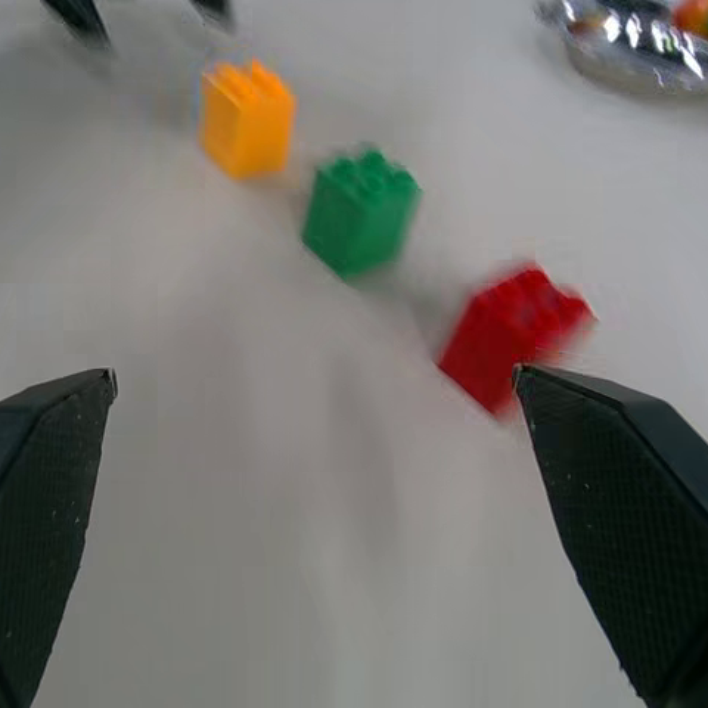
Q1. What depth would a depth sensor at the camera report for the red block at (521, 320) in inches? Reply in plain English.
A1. The camera depth at the red block at (521, 320) is 7.6 in.

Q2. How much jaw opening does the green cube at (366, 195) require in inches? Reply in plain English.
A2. The real-world width of the green cube at (366, 195) is close to 1.7 in.

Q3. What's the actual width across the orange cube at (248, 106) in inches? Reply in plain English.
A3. The orange cube at (248, 106) is approximately 1.8 in in width.

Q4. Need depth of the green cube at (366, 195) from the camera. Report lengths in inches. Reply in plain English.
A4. The green cube at (366, 195) appears at a camera distance of 9.0 in.

